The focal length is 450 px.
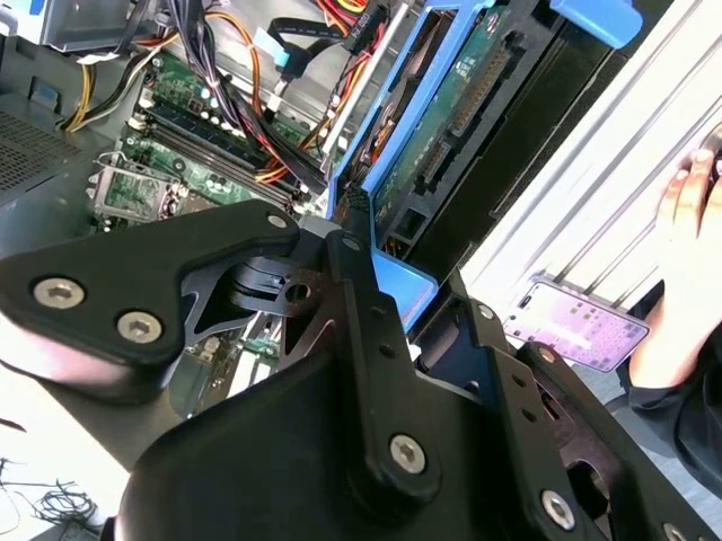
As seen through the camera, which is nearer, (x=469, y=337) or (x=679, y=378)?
(x=469, y=337)

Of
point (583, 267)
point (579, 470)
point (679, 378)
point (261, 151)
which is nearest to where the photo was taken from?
point (579, 470)

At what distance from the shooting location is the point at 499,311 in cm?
48.9

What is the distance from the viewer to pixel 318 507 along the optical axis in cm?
5.7

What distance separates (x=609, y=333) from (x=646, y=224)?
0.129 m

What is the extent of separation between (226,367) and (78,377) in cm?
42.4

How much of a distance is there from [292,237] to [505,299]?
416 mm

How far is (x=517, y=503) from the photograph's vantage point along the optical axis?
6.6cm

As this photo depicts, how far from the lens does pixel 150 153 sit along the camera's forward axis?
390mm

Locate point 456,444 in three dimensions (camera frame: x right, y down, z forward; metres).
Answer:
(0.017, 0.031, 0.077)

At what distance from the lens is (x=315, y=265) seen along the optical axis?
0.109 m

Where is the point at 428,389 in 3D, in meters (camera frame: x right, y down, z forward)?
(0.013, 0.023, 0.087)

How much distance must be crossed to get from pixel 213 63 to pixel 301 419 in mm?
288

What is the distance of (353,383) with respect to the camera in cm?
7.2

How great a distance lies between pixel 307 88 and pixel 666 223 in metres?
0.358

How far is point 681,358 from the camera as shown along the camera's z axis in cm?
54.6

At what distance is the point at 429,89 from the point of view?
13.4 centimetres

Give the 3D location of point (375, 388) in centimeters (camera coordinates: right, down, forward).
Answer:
(0.3, 1.9, 7.2)

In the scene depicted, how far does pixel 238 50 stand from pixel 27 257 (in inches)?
13.61

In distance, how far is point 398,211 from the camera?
0.135 meters

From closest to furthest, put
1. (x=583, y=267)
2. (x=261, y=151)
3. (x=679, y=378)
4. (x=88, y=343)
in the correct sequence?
1. (x=88, y=343)
2. (x=261, y=151)
3. (x=583, y=267)
4. (x=679, y=378)

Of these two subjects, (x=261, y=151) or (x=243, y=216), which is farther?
(x=261, y=151)

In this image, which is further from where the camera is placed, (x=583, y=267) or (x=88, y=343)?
(x=583, y=267)
